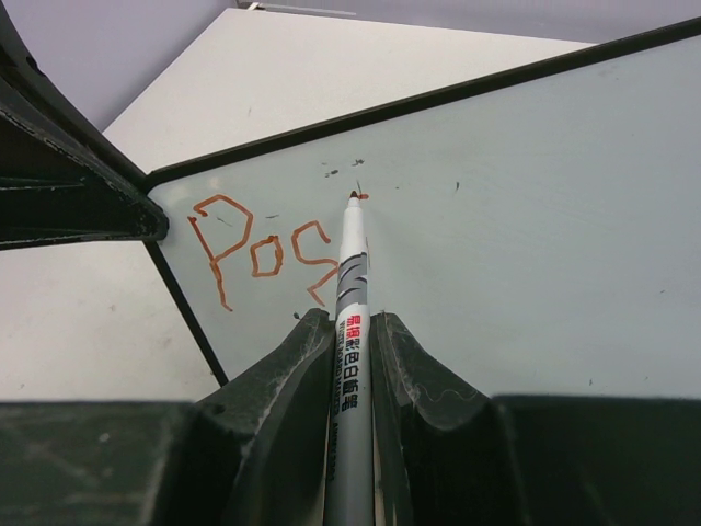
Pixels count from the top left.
The camera sees the white marker located at column 349, row 269 at a depth of 14.8 centimetres.
The camera sees the spot at column 356, row 465 at a depth of 9.7 centimetres.
The camera sees the spot at column 542, row 203 at a depth of 20.0 centimetres.
The camera sees the spot at column 248, row 327 at a depth of 23.3 centimetres.
The camera sees the spot at column 697, row 159 at a depth of 18.9 centimetres.
The camera sees the spot at column 273, row 370 at a depth of 9.2 centimetres.
